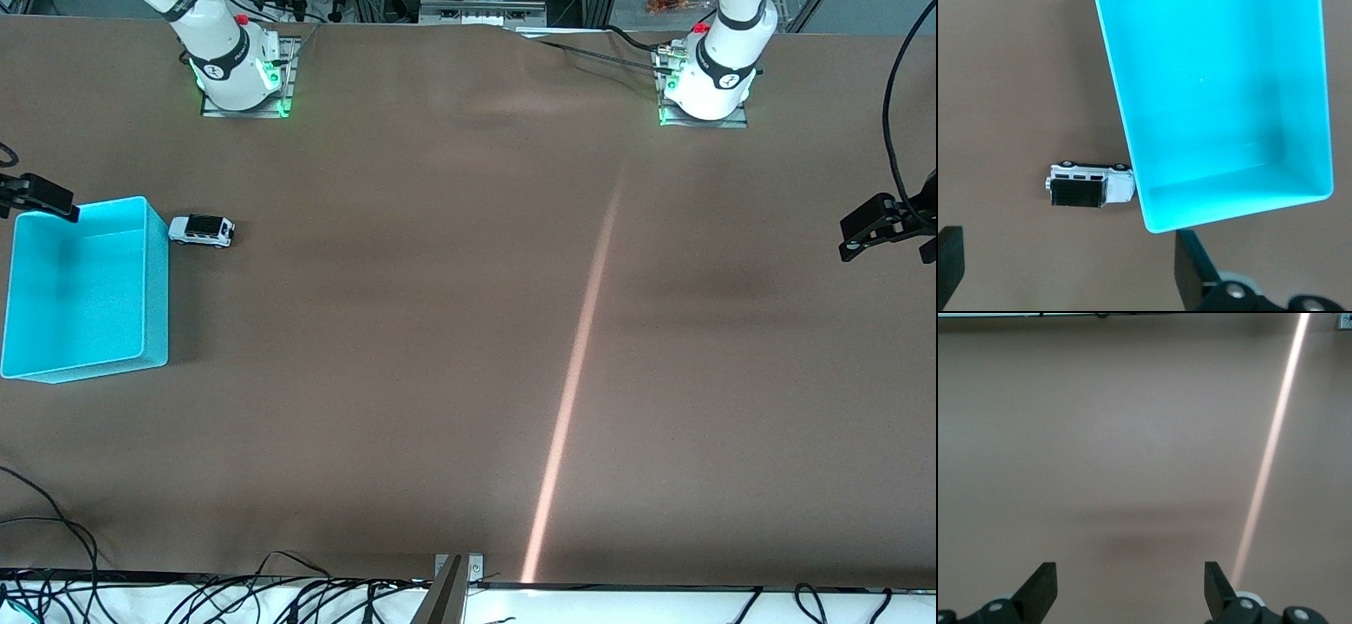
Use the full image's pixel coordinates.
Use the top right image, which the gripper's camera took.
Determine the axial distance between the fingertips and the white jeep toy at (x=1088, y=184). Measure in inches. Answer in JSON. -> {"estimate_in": 13.4}
